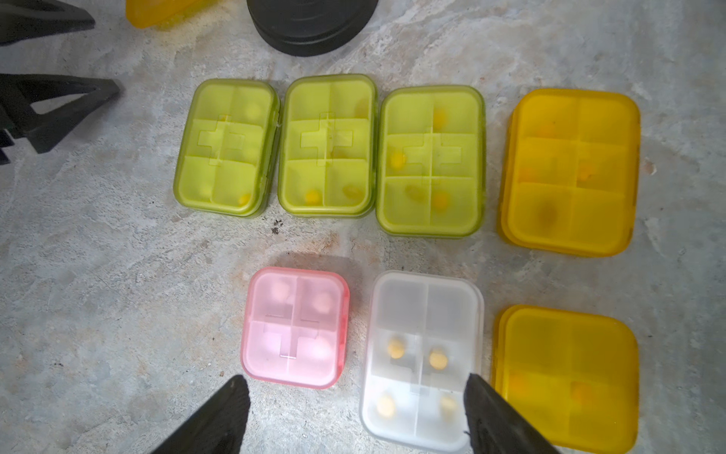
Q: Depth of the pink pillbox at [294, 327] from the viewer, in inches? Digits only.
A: 6.7
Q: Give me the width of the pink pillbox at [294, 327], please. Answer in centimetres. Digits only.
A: 7.0
